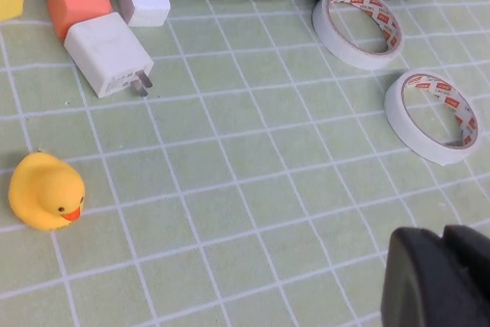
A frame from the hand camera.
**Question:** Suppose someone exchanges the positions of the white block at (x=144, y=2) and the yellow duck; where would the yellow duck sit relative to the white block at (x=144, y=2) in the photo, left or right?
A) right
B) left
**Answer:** A)

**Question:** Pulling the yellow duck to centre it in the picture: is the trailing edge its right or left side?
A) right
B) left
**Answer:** B)

